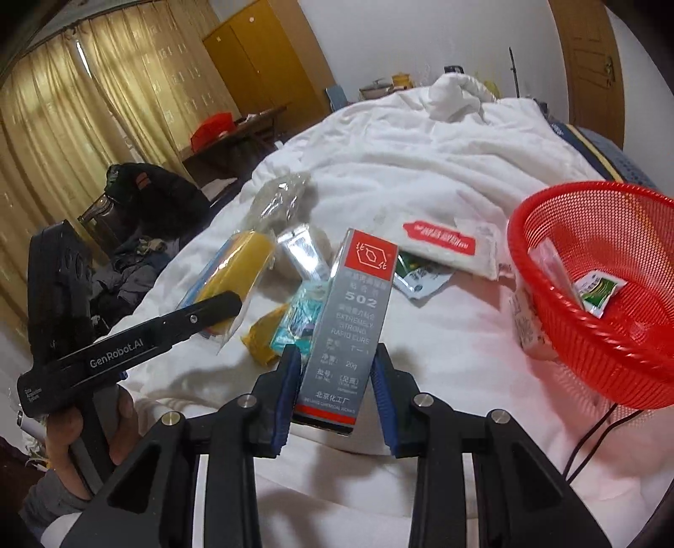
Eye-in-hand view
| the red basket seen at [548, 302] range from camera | 13.3 centimetres. |
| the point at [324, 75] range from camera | 180.9 centimetres. |
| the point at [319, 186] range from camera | 37.9 centimetres. |
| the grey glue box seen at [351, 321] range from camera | 11.0 centimetres. |
